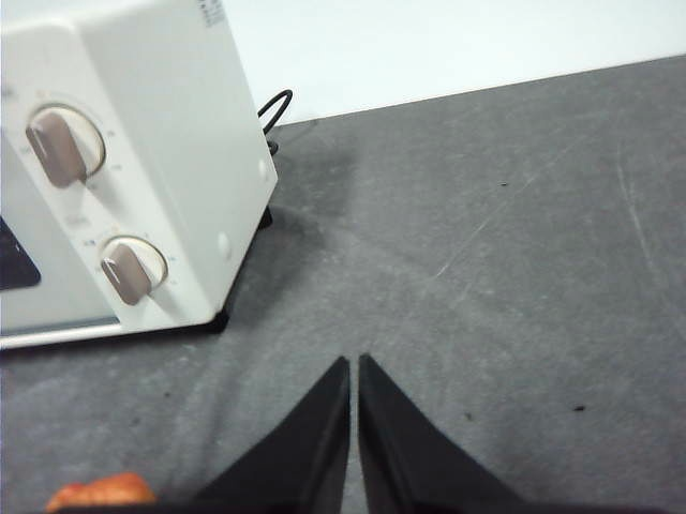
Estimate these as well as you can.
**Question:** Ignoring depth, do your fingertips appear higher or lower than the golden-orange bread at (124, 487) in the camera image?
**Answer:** In the camera image, the fingertips appear higher than the golden-orange bread at (124, 487).

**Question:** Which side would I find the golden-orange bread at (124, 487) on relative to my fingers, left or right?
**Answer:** I'd say left.

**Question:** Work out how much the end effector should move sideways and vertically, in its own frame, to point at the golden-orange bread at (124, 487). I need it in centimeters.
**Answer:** The gripper should go 10 cm left and 10 cm down.

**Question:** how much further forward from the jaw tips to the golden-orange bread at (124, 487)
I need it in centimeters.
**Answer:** Approximately 6 cm.

